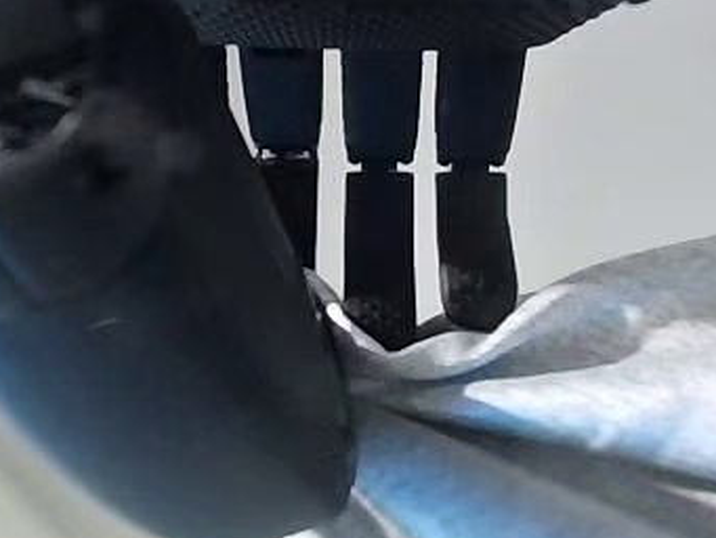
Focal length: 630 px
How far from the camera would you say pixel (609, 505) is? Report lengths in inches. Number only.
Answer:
3.2
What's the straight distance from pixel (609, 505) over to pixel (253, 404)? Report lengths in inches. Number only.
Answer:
1.8
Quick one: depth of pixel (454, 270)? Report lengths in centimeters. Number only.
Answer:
13.5
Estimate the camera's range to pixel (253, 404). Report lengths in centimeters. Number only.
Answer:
7.6
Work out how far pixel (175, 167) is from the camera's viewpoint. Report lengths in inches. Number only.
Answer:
2.3
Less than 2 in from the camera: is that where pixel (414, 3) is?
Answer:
No.
